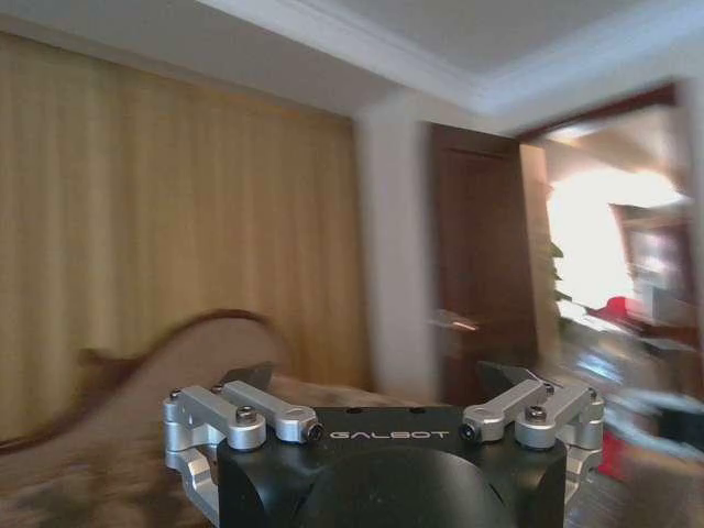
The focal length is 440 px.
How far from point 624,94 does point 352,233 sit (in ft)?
4.87

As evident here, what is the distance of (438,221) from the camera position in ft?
6.71

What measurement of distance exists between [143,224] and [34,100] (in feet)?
1.89

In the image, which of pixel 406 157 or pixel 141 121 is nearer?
pixel 141 121

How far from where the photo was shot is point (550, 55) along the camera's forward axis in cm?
215.5

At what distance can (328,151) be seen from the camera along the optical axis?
97.19 inches

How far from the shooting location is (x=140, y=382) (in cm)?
139.8

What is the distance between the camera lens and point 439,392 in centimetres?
205.4

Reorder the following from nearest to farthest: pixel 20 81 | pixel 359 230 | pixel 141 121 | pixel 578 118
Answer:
pixel 20 81 → pixel 141 121 → pixel 578 118 → pixel 359 230

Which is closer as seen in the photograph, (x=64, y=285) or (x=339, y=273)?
(x=64, y=285)

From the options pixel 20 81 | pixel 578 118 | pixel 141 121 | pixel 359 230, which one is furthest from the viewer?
pixel 359 230

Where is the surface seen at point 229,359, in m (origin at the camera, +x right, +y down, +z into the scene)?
(-0.454, 0.327, 1.581)

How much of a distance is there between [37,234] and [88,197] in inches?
8.81

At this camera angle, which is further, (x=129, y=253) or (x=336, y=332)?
(x=336, y=332)

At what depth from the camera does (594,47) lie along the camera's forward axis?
2.04m

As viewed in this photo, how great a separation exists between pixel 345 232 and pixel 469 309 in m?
0.82

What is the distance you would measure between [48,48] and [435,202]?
168.0 centimetres

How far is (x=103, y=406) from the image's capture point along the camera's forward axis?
131.8 cm

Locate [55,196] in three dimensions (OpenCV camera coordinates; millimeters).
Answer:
(-1121, -276, 1617)

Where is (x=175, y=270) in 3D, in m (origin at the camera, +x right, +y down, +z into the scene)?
(-0.772, 0.002, 1.873)

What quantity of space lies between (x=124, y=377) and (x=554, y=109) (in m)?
2.29

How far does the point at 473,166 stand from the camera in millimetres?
2179

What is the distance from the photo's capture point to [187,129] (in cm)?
197.1
